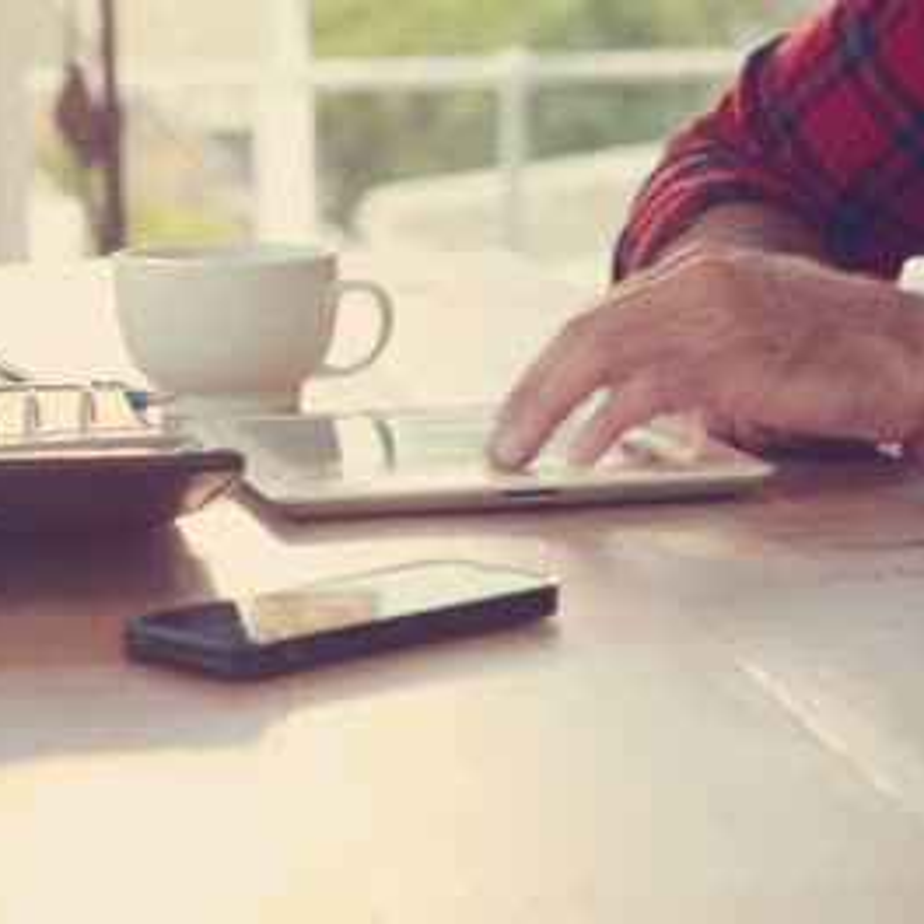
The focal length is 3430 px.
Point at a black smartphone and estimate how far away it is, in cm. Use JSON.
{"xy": [341, 617], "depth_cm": 103.2}
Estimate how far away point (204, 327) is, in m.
1.357
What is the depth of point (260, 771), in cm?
94.2
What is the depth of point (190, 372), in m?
1.366
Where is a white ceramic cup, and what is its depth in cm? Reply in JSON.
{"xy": [236, 323], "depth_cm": 135.9}
